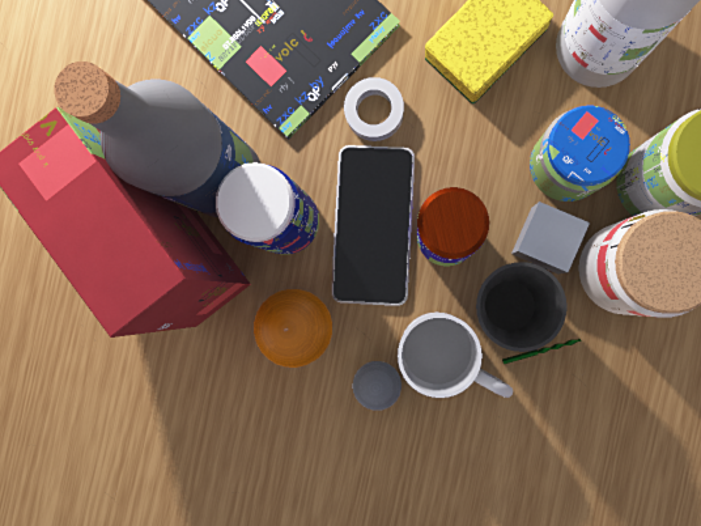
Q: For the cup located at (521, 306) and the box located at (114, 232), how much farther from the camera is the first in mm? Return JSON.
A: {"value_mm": 169}
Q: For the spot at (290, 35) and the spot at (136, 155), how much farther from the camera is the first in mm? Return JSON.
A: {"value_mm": 212}
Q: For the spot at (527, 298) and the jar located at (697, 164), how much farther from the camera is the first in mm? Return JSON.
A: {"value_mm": 149}
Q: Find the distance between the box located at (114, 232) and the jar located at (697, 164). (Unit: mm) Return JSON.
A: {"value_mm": 402}
